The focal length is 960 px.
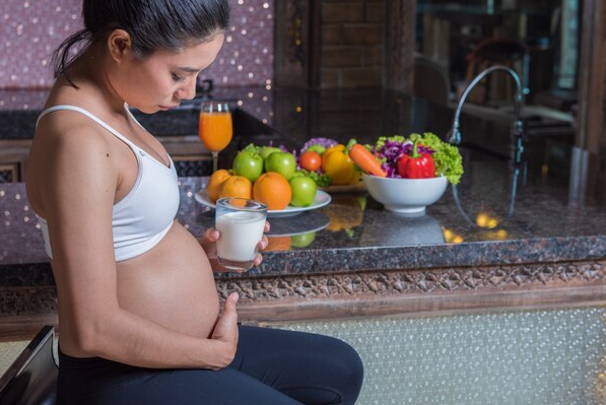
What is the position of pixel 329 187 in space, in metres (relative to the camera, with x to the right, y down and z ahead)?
(0.07, -0.04, 2.61)

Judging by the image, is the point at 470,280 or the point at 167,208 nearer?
the point at 167,208

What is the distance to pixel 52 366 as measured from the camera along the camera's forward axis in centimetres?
168

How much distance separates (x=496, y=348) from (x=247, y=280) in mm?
624

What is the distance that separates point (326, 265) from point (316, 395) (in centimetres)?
35

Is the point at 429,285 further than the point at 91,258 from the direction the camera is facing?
Yes

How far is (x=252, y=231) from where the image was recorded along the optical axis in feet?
6.01

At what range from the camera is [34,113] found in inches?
161

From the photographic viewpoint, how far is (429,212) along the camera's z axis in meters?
2.44

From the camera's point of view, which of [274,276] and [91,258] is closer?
[91,258]

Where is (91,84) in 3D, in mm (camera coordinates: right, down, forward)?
(-339, -189, 1544)

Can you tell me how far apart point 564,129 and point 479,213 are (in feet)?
14.5

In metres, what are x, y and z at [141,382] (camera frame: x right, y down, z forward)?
(-0.26, 0.29, 1.54)

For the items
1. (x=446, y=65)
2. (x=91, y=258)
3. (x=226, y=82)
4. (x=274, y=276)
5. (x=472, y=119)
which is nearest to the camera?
(x=91, y=258)

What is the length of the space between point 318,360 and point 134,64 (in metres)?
0.67

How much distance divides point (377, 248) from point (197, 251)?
0.51 meters

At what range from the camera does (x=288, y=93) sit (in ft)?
15.9

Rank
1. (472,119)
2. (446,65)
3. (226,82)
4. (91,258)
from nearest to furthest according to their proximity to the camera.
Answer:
(91,258) < (472,119) < (226,82) < (446,65)

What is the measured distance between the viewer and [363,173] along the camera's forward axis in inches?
96.9

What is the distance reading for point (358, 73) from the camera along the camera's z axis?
5.08 meters

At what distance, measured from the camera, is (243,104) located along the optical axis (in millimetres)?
4448

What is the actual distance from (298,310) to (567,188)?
1.00 meters

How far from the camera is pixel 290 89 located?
5.00m
